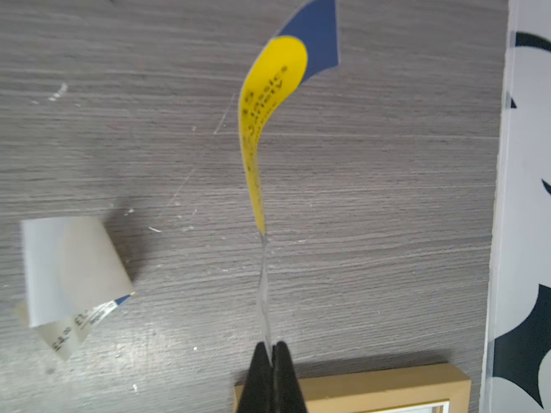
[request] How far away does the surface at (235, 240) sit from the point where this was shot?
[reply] Around 18.6 centimeters.
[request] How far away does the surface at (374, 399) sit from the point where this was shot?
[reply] Around 21.0 centimeters.
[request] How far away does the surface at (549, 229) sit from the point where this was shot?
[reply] Around 27.6 centimeters.
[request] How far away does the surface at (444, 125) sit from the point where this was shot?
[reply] Around 21.6 centimeters.
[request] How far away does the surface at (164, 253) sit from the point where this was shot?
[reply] Around 17.6 centimeters.
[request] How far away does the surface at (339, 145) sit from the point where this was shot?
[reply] Around 19.6 centimeters.
